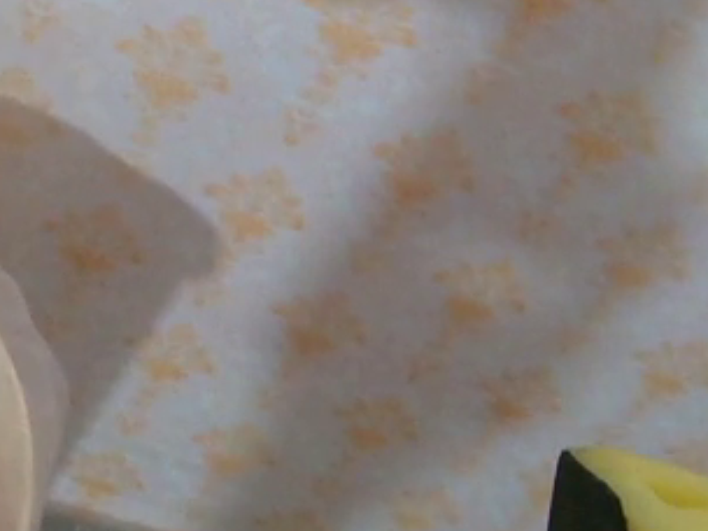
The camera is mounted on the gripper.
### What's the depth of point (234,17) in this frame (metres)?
~0.430 metres

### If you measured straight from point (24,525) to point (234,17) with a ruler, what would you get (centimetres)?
~25.1 centimetres

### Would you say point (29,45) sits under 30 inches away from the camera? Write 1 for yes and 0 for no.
1

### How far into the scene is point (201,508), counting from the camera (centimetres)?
~65.6 centimetres

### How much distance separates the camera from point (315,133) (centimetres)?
~47.4 centimetres

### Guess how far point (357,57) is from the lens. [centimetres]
~44.7 centimetres

